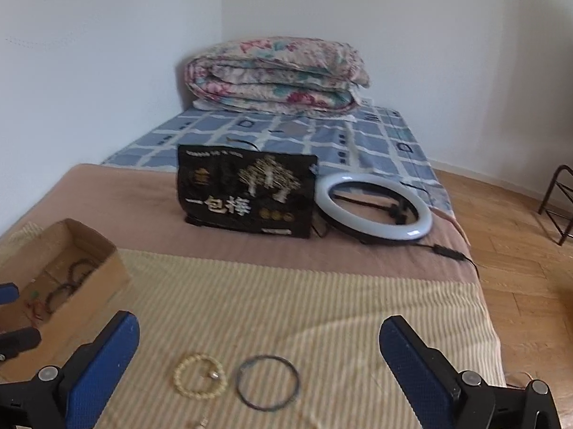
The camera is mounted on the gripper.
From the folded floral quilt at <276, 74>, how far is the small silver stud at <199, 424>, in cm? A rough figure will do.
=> ~115 cm.
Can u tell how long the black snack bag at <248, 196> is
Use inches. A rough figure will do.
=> ~9 in.
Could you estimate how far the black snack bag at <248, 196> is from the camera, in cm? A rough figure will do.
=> ~48 cm.
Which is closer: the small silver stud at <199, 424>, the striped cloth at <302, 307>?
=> The small silver stud.
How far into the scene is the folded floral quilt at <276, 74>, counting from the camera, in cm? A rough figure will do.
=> ~104 cm.
